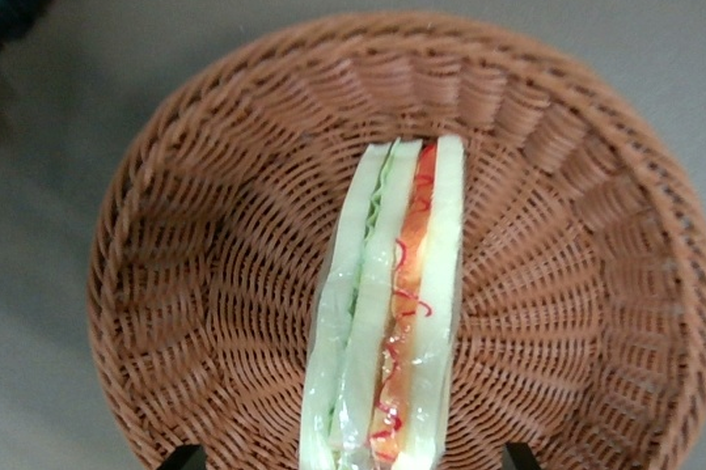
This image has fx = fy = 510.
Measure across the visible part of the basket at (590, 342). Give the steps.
Actual span: about 28.8 cm
Opposite edges: (116, 421), (685, 177)
Span in the image = sqrt((685 - 116)^2 + (421 - 177)^2) = 619 px
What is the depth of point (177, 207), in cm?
24.1
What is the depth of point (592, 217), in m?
0.244
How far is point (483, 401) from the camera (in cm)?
28.3
